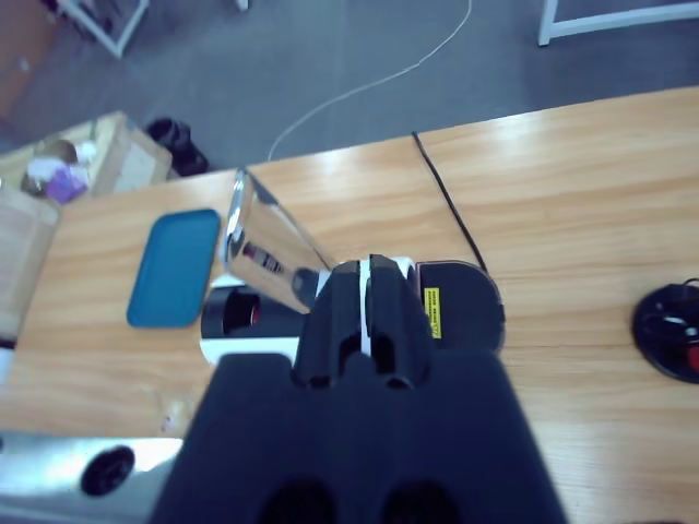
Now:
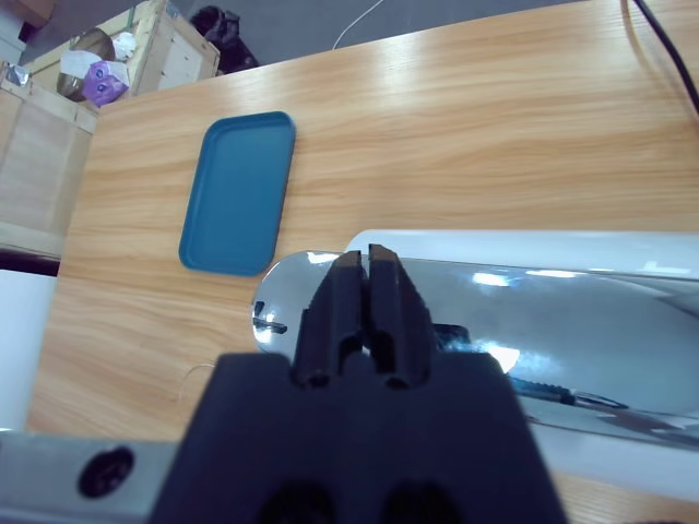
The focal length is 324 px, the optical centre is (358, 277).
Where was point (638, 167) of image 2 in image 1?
[423, 233]
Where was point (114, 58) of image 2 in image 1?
[76, 163]
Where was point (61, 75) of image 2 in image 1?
[26, 176]
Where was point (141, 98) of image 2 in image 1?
[99, 198]
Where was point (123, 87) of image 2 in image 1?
[84, 187]
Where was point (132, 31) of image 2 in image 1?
[94, 141]
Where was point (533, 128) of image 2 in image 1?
[367, 213]
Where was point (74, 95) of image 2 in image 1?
[39, 194]
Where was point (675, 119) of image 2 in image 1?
[442, 203]
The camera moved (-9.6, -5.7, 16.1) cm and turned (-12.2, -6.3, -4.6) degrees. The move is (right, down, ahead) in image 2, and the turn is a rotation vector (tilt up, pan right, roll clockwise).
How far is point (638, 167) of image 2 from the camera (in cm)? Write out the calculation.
Same point in image 1: (423, 233)
Lens distortion: small
Without the rotation = (423, 233) rotated by (12.2, 6.3, 4.6) degrees = (472, 164)
Shift in x = 472 - 638 = -166 px
Pixels from centre = 472 - 358 = 114 px
Depth = (focal length · move right - pixels from centre · move ahead) / shift = (324 · (-9.6) - 114 · 16.1) / (-166) = (-3110.4 - 1835.4) / (-166) = -4945.8 / (-166) = 29.8 cm
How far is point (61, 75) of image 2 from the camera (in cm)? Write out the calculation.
Same point in image 1: (26, 176)
Lens distortion: too large to triangulate
Depth by eye ≈ 96.8 cm
